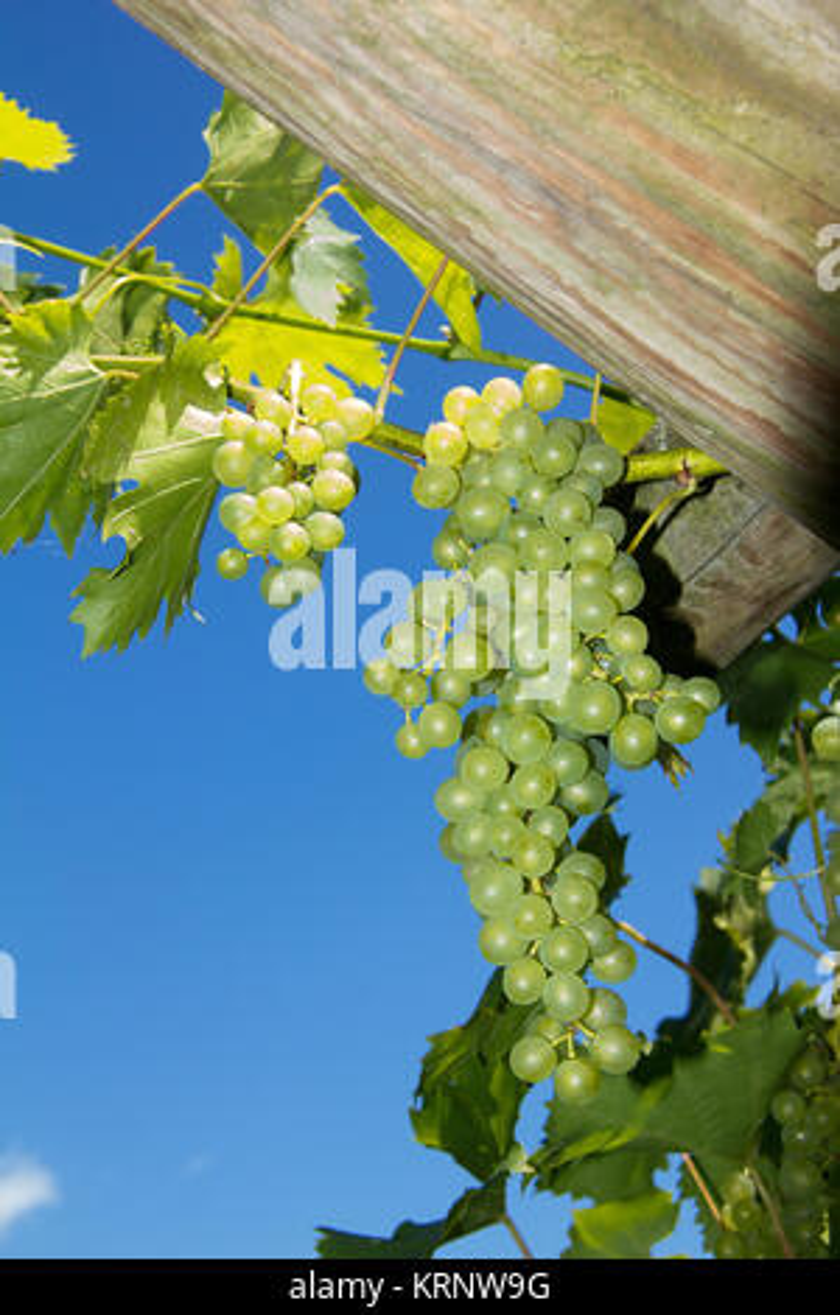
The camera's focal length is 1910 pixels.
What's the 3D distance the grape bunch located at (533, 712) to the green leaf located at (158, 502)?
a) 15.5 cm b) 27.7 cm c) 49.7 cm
a) 15.5 cm
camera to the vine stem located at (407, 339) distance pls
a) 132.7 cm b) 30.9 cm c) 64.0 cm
c) 64.0 cm
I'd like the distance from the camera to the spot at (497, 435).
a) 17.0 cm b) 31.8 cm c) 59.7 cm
c) 59.7 cm
